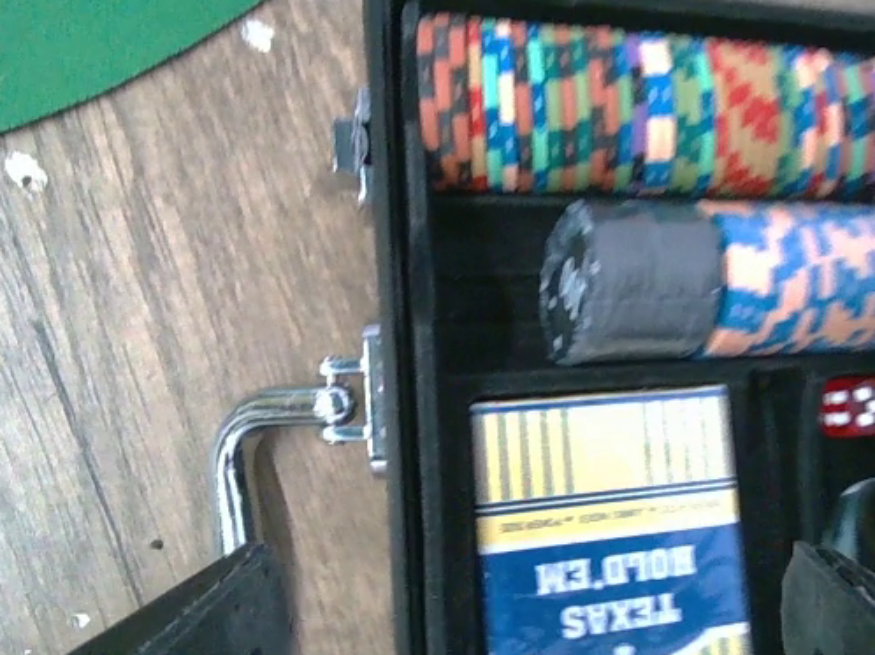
Query: In the left-right direction, how far is the black case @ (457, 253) from the fingers in cm? Roughly is fine. Reply in plain English.
Result: It's 2 centimetres left.
Query: fingertips to the black case, forward component along the approach axis only in cm? Roughly is fine. Reply in plain English.
Result: 10 centimetres along the approach axis.
